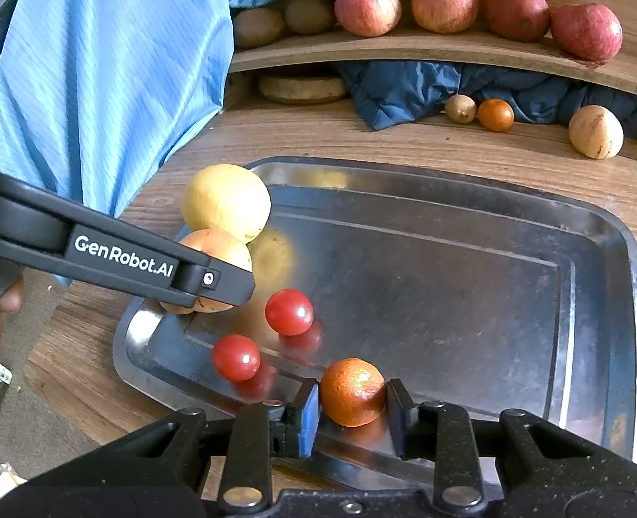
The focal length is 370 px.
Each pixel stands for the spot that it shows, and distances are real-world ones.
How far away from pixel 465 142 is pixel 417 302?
169 mm

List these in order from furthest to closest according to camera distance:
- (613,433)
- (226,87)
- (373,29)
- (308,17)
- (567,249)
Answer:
(226,87) > (308,17) > (373,29) > (567,249) > (613,433)

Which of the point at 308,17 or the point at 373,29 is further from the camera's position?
the point at 308,17

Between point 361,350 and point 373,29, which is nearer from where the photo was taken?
point 361,350

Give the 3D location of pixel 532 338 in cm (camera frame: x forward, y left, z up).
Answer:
(16.8, -11.1, -4.0)

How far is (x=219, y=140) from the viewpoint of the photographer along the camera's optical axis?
1.244 feet

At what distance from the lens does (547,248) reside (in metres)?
0.201

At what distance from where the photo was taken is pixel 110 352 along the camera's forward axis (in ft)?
0.732

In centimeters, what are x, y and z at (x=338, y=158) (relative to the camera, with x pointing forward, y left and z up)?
(30.7, -1.6, 8.5)

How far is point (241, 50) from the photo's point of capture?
1.275 ft

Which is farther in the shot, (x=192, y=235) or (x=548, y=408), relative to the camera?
(x=192, y=235)

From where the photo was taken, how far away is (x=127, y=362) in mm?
198

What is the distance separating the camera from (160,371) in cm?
20.1

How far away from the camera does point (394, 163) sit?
0.942 ft

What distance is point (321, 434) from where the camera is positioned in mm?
162

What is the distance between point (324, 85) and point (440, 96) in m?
0.124

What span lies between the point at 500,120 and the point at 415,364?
0.230m

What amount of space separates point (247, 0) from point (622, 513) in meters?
0.477

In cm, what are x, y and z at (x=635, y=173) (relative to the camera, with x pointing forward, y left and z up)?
(22.8, -26.7, 8.3)

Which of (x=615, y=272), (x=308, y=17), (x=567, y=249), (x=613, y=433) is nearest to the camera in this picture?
(x=613, y=433)

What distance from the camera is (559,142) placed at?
270 mm

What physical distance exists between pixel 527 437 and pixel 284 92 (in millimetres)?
397

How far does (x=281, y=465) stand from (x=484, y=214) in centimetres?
19.5
